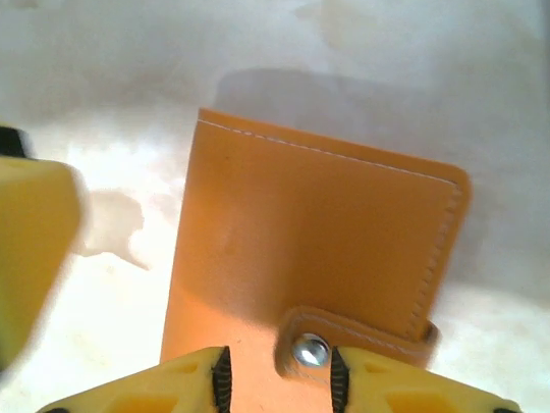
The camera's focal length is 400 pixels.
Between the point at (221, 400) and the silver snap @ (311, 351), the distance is 1.0 inches.
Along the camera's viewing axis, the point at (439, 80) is 4.2 inches out.
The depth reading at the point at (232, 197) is 4.1 inches.
